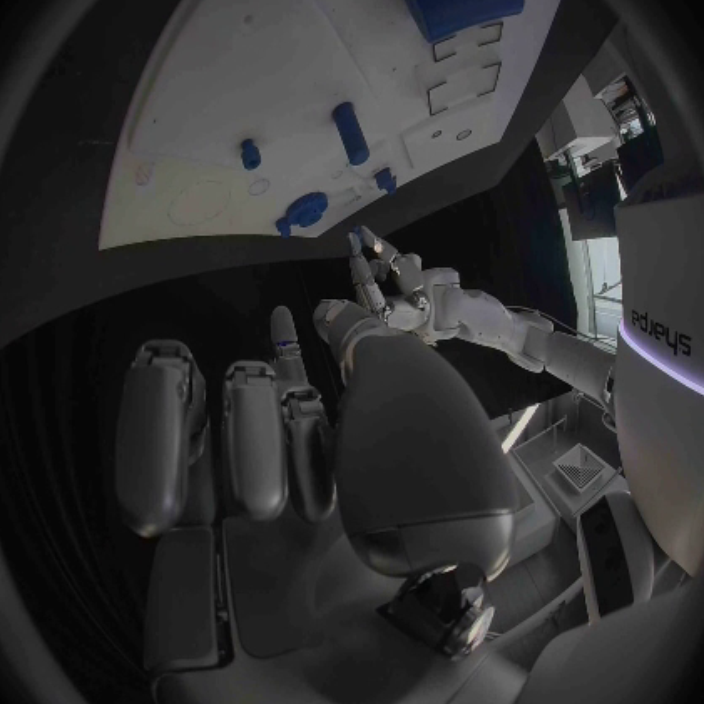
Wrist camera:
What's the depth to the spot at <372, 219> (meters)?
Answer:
Looks like 0.510 m.
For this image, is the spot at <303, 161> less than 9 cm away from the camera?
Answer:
nope
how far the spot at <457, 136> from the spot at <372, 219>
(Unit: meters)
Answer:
Close to 0.300 m.
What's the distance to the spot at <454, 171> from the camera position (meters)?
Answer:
It's 0.370 m away.
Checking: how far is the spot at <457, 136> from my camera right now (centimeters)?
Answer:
About 22.5 cm from the camera.
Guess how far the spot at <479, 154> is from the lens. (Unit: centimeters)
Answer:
31.8 cm.
